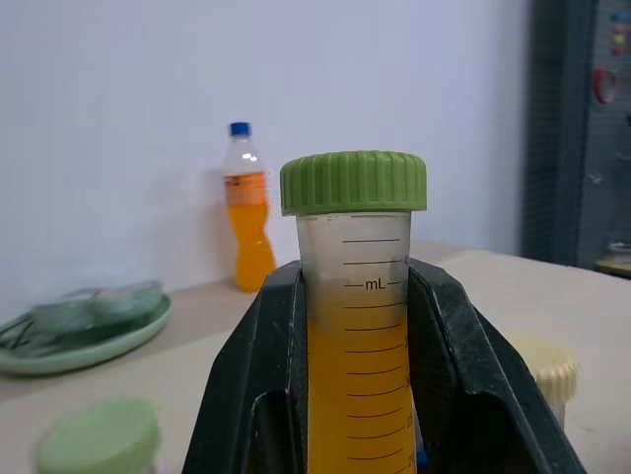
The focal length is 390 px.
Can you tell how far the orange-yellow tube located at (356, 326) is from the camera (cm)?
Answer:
~8.6 cm
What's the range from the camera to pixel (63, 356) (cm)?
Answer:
~39.5 cm
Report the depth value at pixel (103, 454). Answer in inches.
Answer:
~4.9 in
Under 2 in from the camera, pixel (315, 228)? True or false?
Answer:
false
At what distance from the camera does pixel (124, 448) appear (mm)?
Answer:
~128 mm
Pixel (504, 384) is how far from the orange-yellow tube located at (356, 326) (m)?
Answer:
~0.034 m
